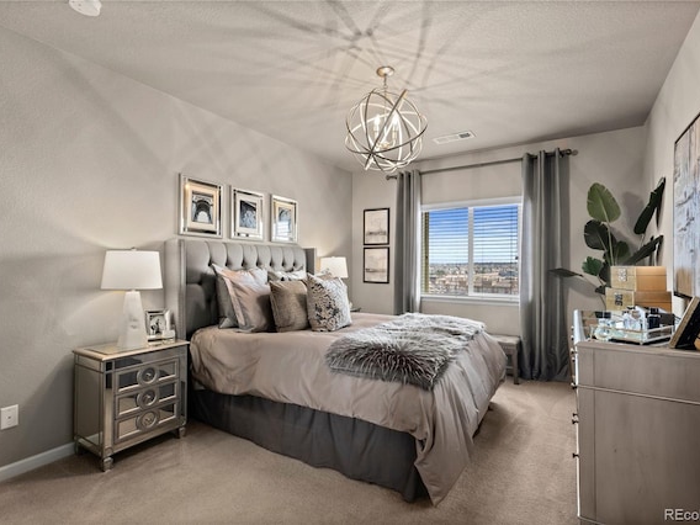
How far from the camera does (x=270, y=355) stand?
2.49 metres

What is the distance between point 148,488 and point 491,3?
3.21 meters

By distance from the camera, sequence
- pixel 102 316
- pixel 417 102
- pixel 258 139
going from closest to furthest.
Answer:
pixel 102 316
pixel 417 102
pixel 258 139

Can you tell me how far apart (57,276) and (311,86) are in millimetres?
2211

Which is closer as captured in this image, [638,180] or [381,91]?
[381,91]

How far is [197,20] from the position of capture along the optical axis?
2123 millimetres

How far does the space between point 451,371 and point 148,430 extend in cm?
199

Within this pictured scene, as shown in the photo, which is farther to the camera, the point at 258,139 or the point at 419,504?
the point at 258,139

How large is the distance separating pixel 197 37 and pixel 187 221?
57.6 inches

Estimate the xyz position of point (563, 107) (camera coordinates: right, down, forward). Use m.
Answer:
(1.90, -1.37, 3.31)

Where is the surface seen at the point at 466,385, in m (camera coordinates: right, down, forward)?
(0.71, 0.75, 2.28)

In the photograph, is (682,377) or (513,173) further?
(513,173)

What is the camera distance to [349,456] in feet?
7.06

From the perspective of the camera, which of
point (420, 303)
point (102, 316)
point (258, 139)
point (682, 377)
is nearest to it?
point (682, 377)

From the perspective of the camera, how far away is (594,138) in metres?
3.95

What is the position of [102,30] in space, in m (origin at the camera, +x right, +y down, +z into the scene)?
(-1.47, -1.38, 2.22)

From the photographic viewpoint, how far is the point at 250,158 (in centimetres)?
385

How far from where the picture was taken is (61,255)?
2420mm

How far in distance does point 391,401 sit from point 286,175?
3.05m

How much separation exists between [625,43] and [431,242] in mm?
2934

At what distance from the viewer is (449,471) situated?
1921mm

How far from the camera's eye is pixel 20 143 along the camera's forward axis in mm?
2252

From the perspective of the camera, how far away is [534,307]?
4.10m
